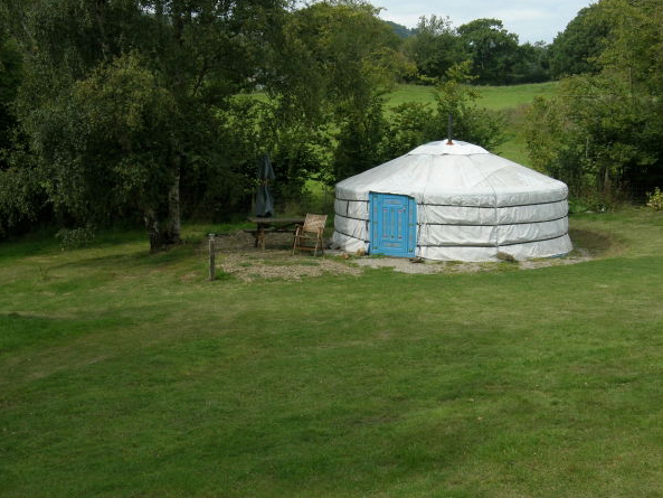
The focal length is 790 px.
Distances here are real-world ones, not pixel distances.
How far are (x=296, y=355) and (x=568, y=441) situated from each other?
149 inches

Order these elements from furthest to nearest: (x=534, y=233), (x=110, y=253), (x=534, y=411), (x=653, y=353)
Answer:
(x=110, y=253), (x=534, y=233), (x=653, y=353), (x=534, y=411)

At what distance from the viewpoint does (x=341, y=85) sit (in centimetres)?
1719

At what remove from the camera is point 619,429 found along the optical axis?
6.13m

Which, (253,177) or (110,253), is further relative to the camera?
(253,177)

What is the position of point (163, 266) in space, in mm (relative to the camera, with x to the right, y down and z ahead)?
(-3421, 365, 16065)

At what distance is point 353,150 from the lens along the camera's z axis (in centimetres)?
2252

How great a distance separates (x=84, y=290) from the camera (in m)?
14.3

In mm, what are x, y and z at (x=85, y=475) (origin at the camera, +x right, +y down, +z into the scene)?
(-1836, 1686, 5879)

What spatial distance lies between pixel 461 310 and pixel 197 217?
13.1 m

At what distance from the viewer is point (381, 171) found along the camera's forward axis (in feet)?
57.6

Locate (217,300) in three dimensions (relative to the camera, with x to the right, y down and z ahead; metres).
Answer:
(-1.81, 0.82, 12.52)

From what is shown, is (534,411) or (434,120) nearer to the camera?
(534,411)

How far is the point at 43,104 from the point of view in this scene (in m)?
14.7

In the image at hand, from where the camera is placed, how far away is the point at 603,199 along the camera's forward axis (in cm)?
2210

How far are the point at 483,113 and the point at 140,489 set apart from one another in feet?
65.3

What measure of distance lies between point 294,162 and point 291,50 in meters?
7.36

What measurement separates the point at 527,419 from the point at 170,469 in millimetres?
2884

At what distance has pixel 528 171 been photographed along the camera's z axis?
1722 cm

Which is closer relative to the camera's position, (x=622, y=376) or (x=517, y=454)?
(x=517, y=454)

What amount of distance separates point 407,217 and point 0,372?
9.14 meters

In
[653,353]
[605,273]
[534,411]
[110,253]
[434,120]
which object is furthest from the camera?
[434,120]

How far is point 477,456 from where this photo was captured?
18.9 feet
